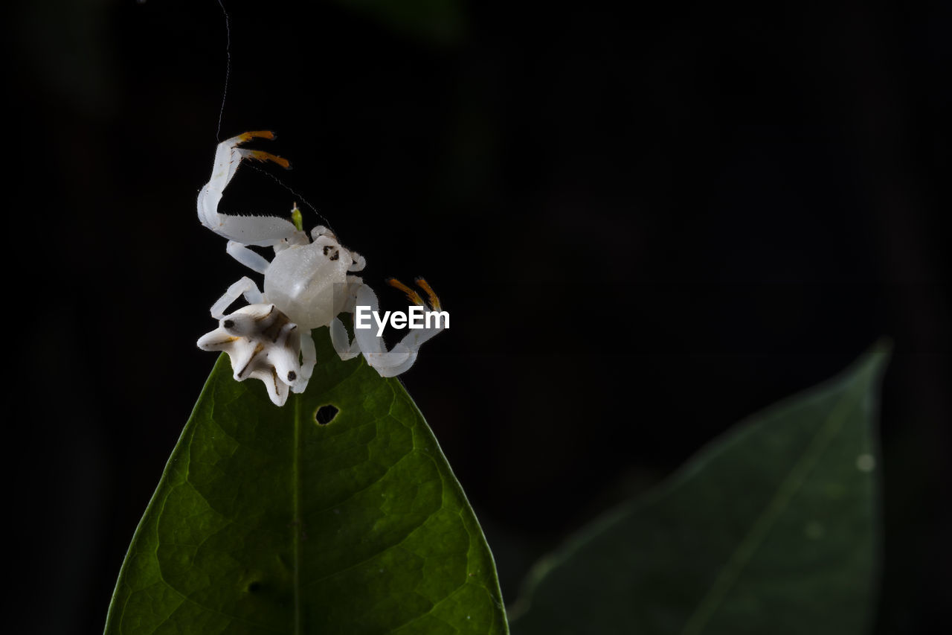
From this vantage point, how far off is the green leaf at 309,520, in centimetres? Roughly 6.0 centimetres from the viewpoint.
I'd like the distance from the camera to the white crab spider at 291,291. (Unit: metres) Roughly 0.071 metres.
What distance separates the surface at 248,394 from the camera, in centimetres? About 5.9 centimetres.
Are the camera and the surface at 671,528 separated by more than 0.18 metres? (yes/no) No
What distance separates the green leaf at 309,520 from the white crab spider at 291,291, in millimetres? About 16 millimetres apart.
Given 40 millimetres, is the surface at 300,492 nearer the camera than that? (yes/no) No
